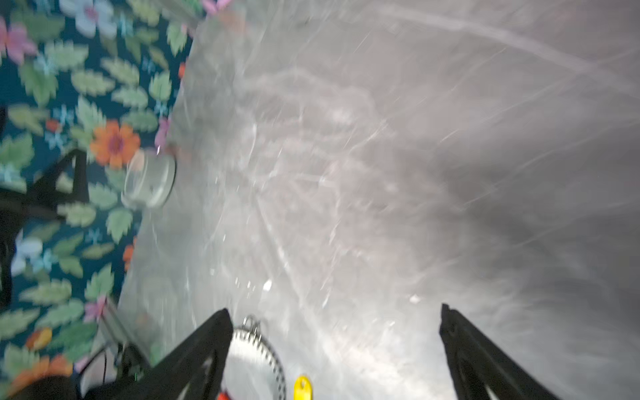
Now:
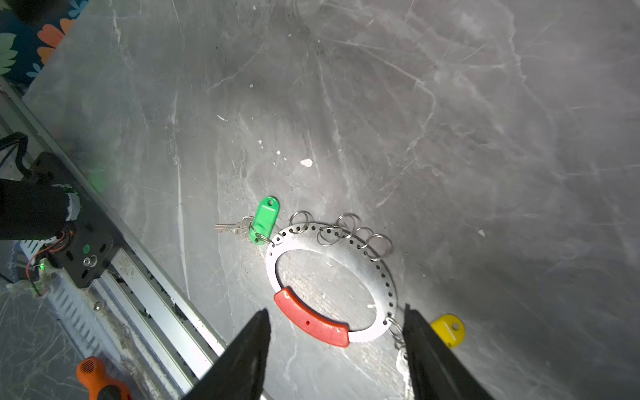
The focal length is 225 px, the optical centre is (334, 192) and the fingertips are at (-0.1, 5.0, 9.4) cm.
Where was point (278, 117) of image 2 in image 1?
[243, 255]
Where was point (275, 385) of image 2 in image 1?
out of view
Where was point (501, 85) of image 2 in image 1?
[378, 150]
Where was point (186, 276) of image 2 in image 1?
out of view
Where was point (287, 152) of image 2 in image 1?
[253, 282]
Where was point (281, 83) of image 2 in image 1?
[239, 226]
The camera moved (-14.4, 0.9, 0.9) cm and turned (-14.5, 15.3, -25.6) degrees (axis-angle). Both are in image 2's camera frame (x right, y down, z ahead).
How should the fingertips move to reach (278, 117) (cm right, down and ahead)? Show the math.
In image 1: (243, 255)
Lens distortion: small
Corrected for the turn = (243, 255) rotated by (14.5, -15.3, 25.6) degrees = (157, 137)
Disparity in x = 157 - 278 = -121 px
Pixels from centre = 157 - 334 = -177 px
Depth = (focal length * move right - pixels from centre * move ahead) / disparity = (225 * (-14.4) - (-177) * 0.9) / (-121) = (-3240 - (-159.3)) / (-121) = -3080.7 / (-121) = 25.5 cm
Right of the camera: about -6.4 cm
Down from the camera: about -8.1 cm
From the fingertips = (right, down, depth) - fingertips = (-6.4, -8.1, 25.5) - (-0.1, 5.0, 9.4) = (-6.3, -13.1, 16.1) cm
Would closing now pinch that exact spot? no
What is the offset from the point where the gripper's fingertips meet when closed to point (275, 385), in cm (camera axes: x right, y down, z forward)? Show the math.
In image 1: out of view, so can't triangulate
Estimated depth: about 21.1 cm
Right of the camera: about -5.7 cm
Down from the camera: about 17.0 cm
From the fingertips = (right, down, depth) - fingertips = (-5.7, 17.0, 21.1) - (-0.1, 5.0, 9.4) = (-5.6, 12.0, 11.7) cm
Would closing now pinch that exact spot? no
